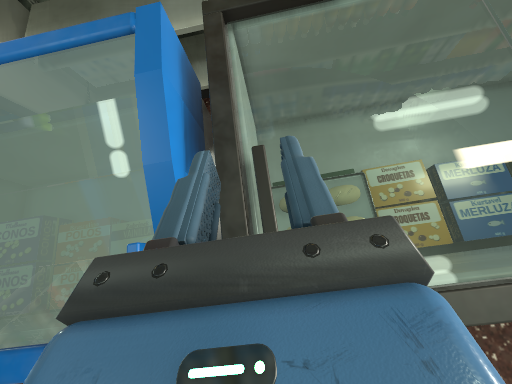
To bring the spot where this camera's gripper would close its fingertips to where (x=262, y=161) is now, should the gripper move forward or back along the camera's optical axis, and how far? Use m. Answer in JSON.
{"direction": "forward", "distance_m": 0.234}

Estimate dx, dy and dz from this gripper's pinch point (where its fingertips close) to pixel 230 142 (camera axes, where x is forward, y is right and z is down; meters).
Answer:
(0.255, -0.041, -0.069)

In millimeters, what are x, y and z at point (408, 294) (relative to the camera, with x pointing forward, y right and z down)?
(48, 32, 22)

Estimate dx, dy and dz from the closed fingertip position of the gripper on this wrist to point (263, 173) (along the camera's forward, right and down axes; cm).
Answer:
(22.8, 1.8, -1.1)

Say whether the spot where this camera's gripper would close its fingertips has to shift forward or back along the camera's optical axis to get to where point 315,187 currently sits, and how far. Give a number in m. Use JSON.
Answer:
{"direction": "back", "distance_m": 0.056}

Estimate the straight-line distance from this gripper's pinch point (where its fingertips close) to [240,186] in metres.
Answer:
0.23

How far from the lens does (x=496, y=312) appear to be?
290 mm

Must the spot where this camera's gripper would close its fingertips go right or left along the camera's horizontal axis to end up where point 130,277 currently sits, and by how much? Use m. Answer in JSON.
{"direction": "left", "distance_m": 0.031}

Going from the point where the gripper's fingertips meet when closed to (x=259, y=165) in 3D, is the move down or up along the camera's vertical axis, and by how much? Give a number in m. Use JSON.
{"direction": "up", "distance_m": 0.025}

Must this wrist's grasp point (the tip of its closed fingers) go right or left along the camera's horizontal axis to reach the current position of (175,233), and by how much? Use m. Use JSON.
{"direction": "left", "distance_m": 0.027}

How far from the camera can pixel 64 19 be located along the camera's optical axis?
1.17 meters

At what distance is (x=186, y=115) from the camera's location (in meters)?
0.47

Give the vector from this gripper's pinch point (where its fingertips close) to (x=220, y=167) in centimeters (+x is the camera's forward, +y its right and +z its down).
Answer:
(24.3, -5.7, -2.3)

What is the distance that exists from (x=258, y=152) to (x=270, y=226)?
0.426 ft

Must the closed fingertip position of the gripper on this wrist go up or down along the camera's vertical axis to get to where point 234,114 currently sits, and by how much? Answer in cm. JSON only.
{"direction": "up", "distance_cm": 12.7}

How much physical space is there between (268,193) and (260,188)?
1.6 centimetres

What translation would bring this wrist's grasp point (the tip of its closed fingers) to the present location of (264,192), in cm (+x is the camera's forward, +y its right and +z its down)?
(21.9, 1.9, 2.1)

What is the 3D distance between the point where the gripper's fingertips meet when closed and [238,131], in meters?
0.32

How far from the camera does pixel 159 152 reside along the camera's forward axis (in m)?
0.37

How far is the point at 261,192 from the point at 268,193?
0.01m
